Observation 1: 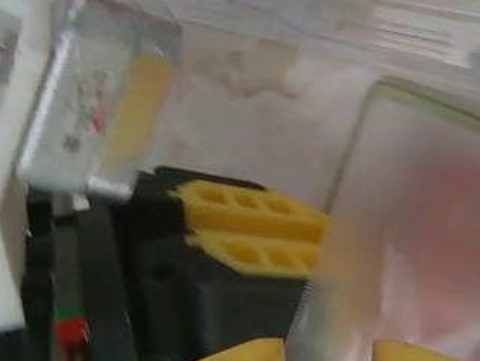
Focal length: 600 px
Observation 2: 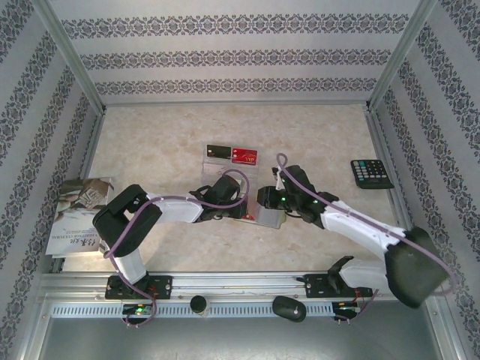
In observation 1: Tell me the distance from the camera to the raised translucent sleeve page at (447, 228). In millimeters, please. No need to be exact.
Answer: 183 mm from the camera.
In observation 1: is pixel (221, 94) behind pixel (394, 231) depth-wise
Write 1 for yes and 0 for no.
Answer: 1
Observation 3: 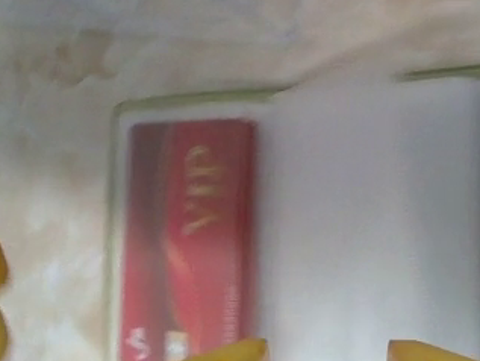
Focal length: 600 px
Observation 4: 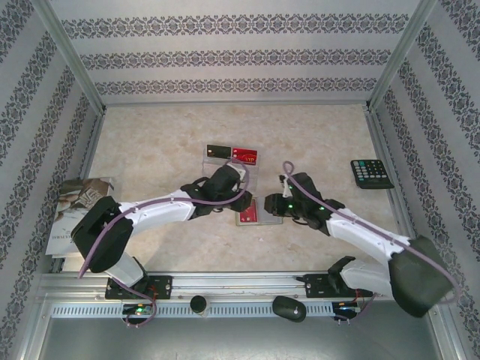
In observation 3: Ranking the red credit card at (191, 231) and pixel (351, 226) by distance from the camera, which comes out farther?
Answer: The red credit card at (191, 231) lies farther out.
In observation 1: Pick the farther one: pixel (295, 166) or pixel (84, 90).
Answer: Pixel (295, 166).
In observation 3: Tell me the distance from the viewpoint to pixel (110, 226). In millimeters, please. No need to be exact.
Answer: Pixel (110, 226) sits about 252 mm away.
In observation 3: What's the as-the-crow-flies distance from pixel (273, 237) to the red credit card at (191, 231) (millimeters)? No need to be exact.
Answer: approx 30 mm
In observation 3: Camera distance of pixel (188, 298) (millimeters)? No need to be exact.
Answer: 199 mm or so.
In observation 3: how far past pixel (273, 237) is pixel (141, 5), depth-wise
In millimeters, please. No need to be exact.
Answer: My estimate is 63 mm.
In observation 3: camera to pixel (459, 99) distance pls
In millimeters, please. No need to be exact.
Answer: 155 mm from the camera.
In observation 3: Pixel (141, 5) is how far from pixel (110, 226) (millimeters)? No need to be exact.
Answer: About 91 mm, straight-line.
